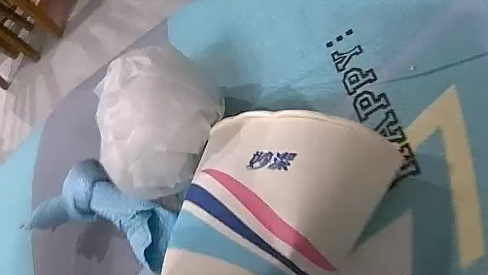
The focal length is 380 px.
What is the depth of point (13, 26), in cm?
137.7
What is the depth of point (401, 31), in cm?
17.3
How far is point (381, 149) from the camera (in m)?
0.142
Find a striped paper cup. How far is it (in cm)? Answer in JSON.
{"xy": [278, 215], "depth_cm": 13.2}
